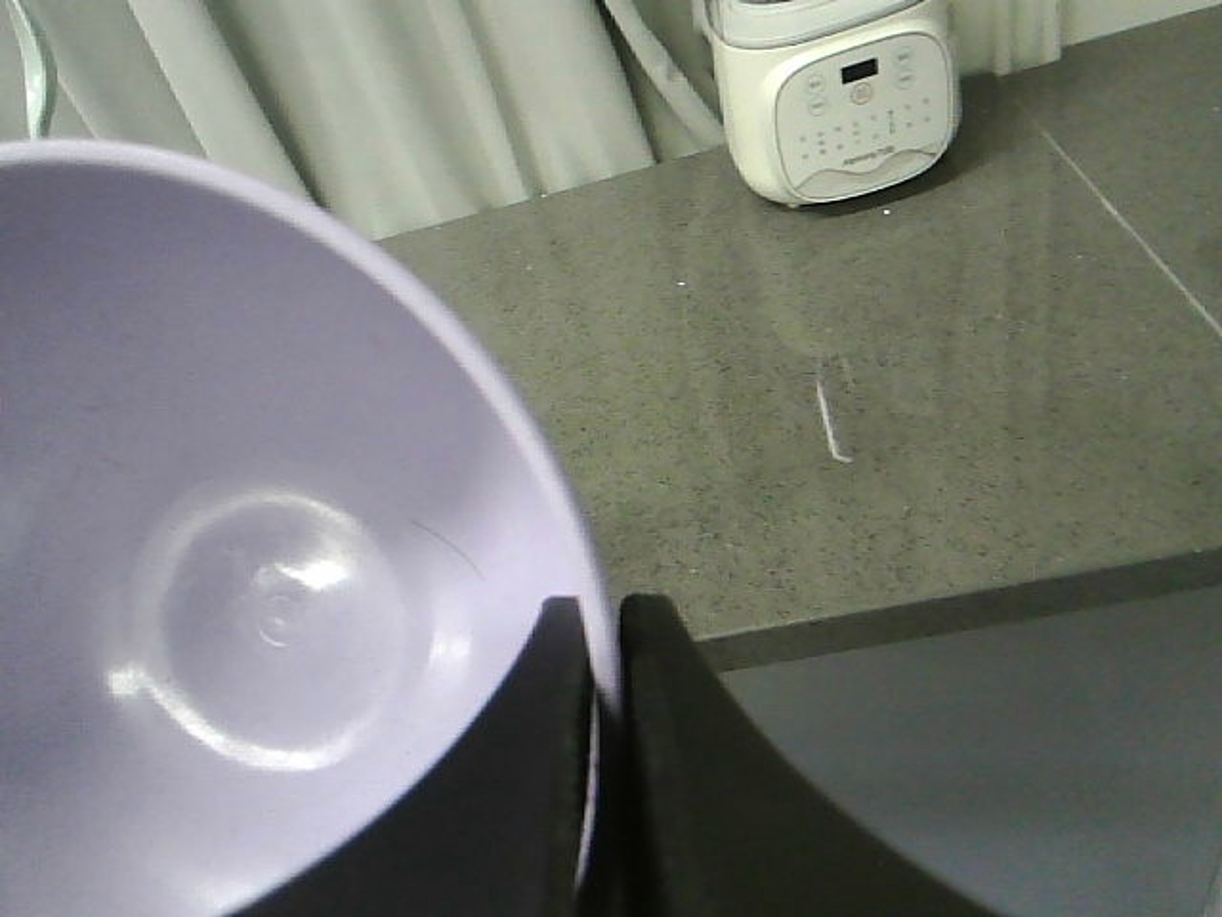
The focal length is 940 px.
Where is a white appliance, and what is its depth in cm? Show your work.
Position in the image: (837, 90)
Edge pixels: (722, 103), (959, 103)
Size in the image = 959 - 722 = 237 px
Real size: about 20.1 cm
Depth = focal length * real size / size in the image = 940 * 20.1 / 237 = 79.7 cm
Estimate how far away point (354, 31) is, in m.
0.959
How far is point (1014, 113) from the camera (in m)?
0.908
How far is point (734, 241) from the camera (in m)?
0.882
